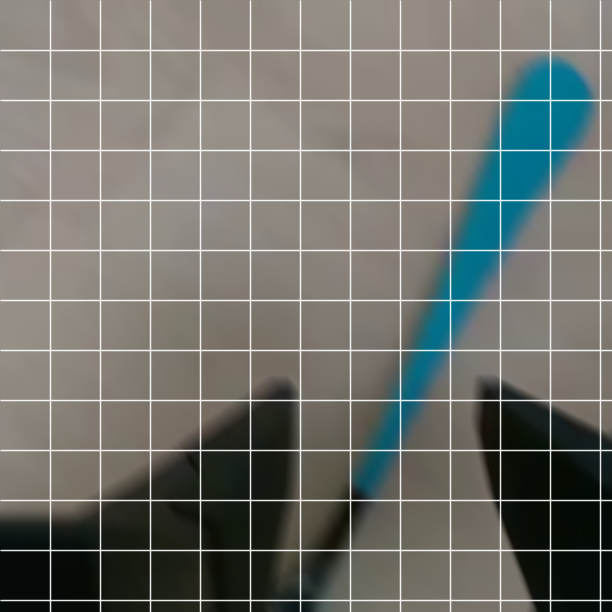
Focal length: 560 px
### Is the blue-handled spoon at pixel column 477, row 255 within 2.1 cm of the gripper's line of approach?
No.

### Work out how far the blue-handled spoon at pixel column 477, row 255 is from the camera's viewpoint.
13.1 cm.

